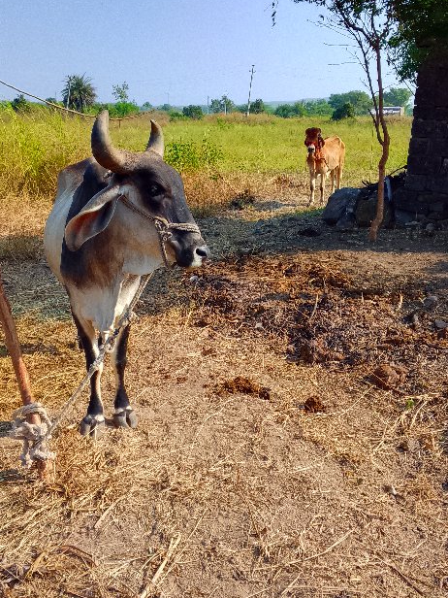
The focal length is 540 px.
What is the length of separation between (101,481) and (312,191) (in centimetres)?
812

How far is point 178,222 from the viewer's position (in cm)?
255

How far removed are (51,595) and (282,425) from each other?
1.70 metres

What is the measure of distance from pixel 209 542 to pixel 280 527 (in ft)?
1.16

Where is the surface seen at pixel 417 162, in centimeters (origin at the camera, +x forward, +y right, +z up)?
(796, 284, 201)

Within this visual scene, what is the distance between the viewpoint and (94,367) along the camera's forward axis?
2.70m

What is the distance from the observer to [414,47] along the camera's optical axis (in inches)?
269

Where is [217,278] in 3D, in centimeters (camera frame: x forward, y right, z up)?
(597, -7, 23)

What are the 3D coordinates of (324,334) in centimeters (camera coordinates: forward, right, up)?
(470, 86, -30)

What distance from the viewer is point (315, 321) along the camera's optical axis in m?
4.86

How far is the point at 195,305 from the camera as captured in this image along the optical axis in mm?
5400

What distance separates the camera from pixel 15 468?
9.86 ft

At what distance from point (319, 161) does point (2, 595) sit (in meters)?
8.61

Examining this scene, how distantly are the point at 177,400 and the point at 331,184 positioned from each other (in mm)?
9367

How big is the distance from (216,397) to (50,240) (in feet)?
5.10

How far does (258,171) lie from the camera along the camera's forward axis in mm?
13660

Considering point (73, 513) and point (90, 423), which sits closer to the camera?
point (73, 513)

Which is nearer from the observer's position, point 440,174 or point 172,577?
point 172,577

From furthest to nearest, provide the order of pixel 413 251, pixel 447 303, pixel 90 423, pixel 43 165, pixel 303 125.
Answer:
pixel 303 125
pixel 43 165
pixel 413 251
pixel 447 303
pixel 90 423

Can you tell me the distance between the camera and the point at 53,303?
5.49m

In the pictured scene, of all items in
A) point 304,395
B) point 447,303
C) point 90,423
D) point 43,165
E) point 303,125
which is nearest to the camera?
point 90,423

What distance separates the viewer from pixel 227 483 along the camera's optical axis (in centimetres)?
296

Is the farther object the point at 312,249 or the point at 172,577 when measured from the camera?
the point at 312,249
